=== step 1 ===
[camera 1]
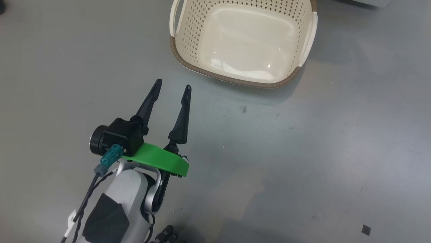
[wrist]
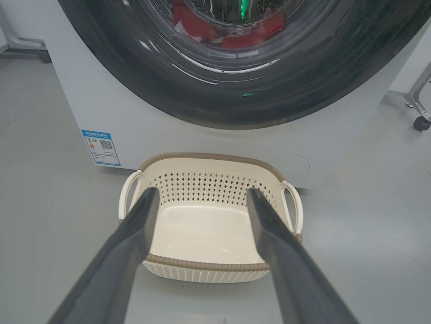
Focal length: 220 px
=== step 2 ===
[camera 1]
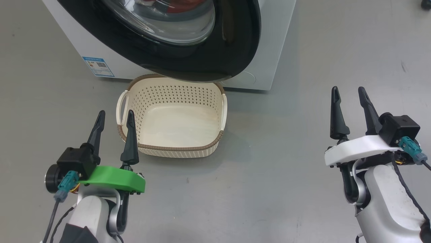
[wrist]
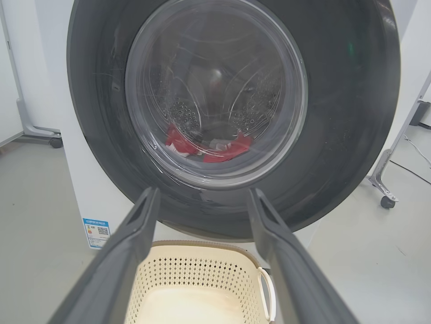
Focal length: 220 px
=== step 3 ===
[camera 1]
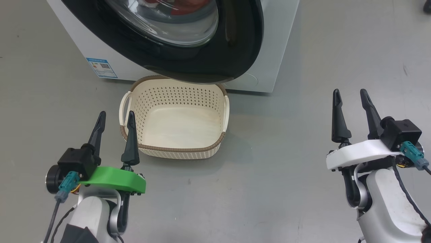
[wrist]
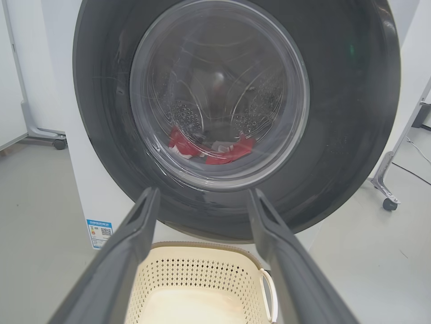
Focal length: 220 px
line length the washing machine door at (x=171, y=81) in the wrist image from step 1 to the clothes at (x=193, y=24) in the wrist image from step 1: 4.2 inches
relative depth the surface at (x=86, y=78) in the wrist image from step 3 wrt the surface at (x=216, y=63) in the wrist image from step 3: -2.6 inches
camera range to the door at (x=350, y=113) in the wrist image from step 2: 12.9 inches
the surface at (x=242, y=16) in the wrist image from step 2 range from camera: 13.7 inches
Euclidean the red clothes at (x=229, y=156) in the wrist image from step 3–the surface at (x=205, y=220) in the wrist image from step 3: 6.1 inches
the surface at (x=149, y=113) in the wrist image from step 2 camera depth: 16.8 inches
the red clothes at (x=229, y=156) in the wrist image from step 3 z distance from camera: 18.7 inches
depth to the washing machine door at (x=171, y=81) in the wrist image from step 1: 13.2 inches
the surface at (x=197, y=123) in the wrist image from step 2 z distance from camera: 18.0 inches
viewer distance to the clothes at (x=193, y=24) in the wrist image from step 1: 14.0 inches
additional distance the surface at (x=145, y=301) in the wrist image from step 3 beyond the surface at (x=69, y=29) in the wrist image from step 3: 4.7 inches
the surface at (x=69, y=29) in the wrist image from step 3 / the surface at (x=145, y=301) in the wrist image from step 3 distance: 20.6 inches
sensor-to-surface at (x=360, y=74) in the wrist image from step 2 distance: 11.9 inches
